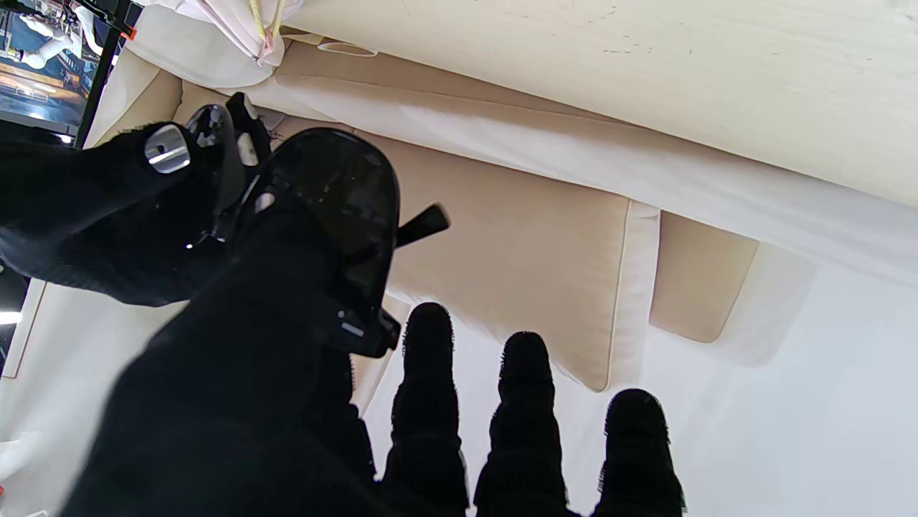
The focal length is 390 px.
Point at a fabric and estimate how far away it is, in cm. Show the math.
Position in the image: (536, 266)
Endpoints: (479, 328), (518, 172)
Span in pixels = sqrt((518 - 479)^2 + (328 - 172)^2) = 161 px
Real span ≈ 20.3 cm
Depth = focal length * real span / span in pixels = 390 * 20.3 / 161 = 49.2 cm
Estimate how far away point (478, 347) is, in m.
0.526
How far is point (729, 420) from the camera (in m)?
0.404
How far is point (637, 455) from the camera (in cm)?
9.3
